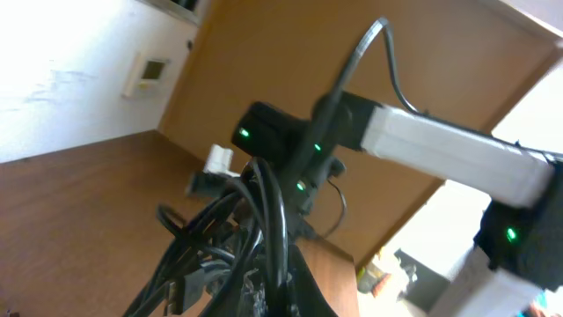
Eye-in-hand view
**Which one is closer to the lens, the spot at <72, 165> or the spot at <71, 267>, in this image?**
spot at <71, 267>

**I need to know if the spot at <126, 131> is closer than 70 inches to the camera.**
Yes.

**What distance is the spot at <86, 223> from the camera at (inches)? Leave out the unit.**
20.1

